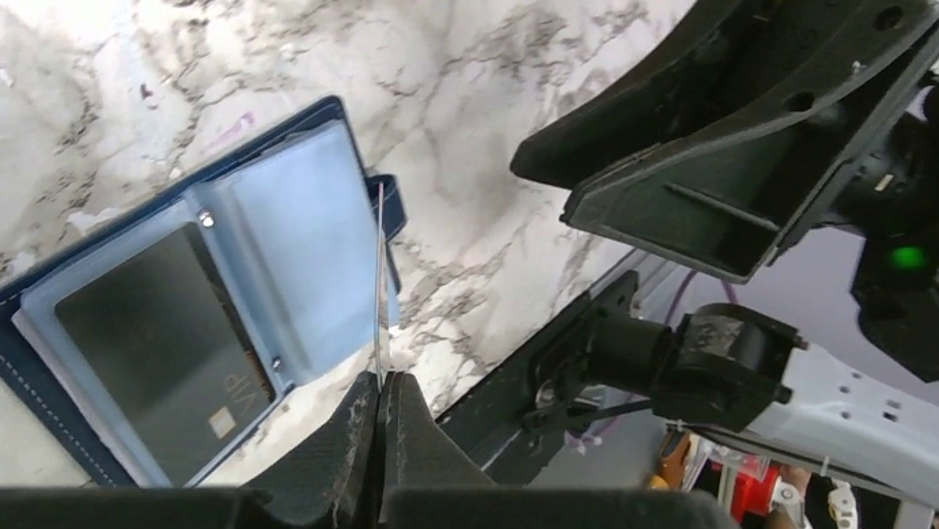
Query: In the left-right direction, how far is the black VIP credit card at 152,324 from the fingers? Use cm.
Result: 8.0 centimeters to the left
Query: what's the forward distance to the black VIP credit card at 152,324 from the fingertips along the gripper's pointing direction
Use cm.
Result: ~4.1 centimeters
